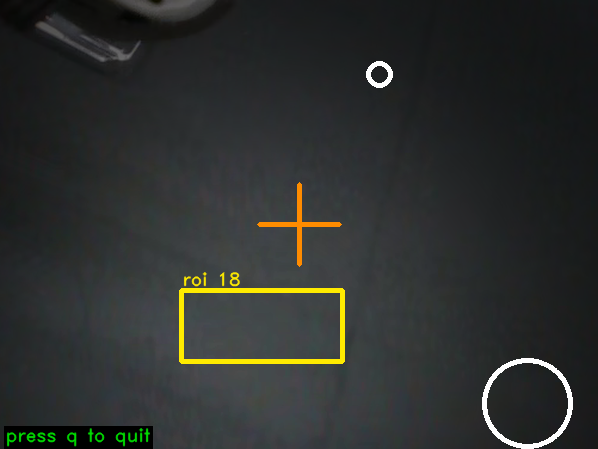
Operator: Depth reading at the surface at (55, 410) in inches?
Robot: It's 11.6 inches away.
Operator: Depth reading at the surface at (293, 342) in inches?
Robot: Roughly 13.7 inches.
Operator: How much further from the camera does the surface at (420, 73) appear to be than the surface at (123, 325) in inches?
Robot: By about 5.9 inches.
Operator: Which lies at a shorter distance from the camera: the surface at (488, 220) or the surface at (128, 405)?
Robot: The surface at (128, 405) is closer to the camera.
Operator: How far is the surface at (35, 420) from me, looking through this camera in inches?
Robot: The camera is 11.4 inches from the surface at (35, 420).
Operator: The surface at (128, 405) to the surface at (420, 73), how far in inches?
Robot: Just about 11.1 inches.
